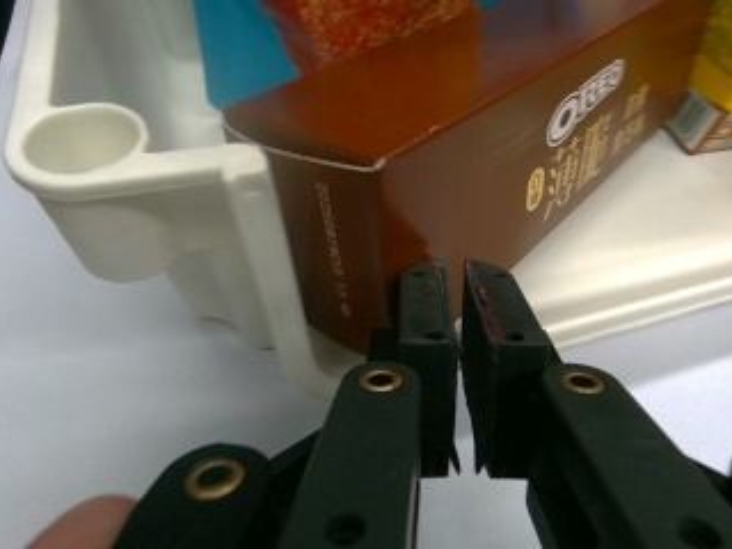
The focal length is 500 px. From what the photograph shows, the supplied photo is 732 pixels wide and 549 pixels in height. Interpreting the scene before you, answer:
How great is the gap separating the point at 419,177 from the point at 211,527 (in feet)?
0.279

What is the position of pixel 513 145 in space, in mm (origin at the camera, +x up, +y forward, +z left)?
(34, 130, -39)

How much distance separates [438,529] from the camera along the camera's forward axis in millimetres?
171

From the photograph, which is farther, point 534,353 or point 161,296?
point 161,296

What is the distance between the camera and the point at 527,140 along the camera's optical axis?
13.6 centimetres

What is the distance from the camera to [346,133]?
0.304 feet

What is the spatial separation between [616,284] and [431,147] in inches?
5.72

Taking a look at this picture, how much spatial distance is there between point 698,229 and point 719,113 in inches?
2.51

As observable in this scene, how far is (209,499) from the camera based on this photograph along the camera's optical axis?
0.056 metres

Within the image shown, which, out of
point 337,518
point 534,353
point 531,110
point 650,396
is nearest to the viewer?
point 337,518

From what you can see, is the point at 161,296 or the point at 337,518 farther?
the point at 161,296

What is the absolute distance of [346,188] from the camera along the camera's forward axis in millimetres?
100

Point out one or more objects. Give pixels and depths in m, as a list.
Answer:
- brown Oreo biscuit box (458, 147): 0.108 m

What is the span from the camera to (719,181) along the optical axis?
25.4 centimetres

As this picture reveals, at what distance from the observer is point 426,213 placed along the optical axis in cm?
10.4

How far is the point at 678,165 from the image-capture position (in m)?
0.261

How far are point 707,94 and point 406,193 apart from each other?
0.223 m

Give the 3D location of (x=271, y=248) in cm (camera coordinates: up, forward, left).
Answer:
(0.6, 12.4, 2.3)
